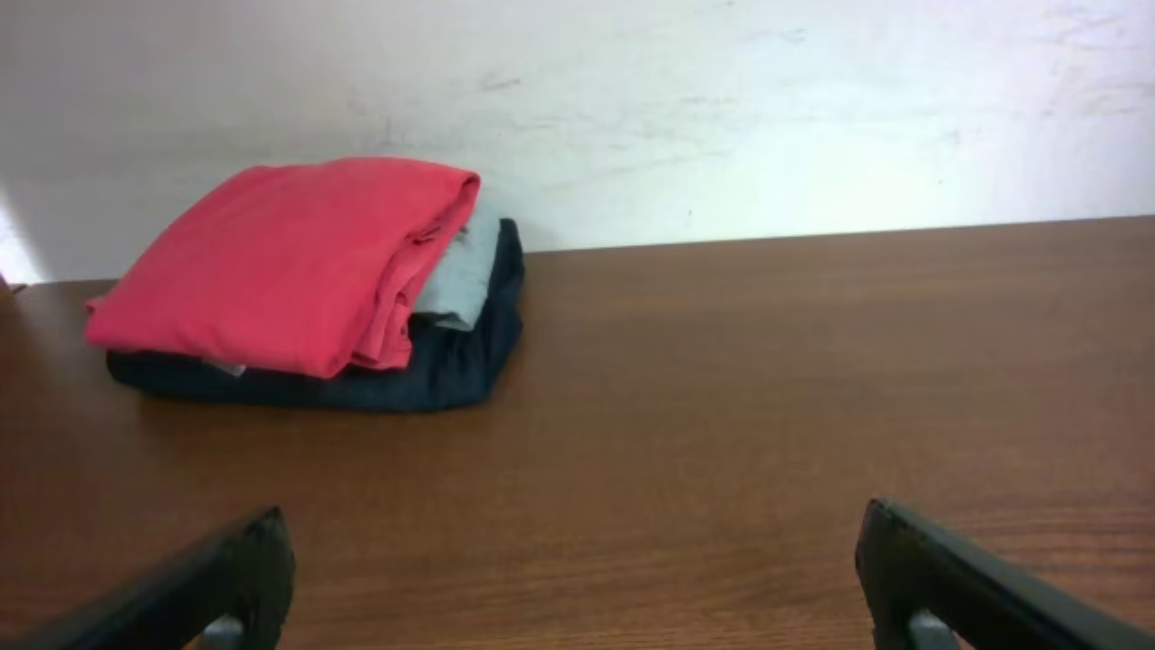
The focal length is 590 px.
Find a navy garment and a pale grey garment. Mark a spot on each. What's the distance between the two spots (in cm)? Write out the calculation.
Navy garment: at (459, 358), depth ≈ 39.7 cm
Pale grey garment: at (455, 289), depth ≈ 41.4 cm
Difference across the image ≈ 4.8 cm
Depth difference = 41.4 − 39.7 = 1.7 cm
Straight-line distance = √(difference across the image² + depth difference²) = √(4.8² + 1.7²) = 5.1 cm
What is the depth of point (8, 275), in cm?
61.9
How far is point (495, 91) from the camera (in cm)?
55.2
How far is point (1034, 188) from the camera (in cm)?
61.4
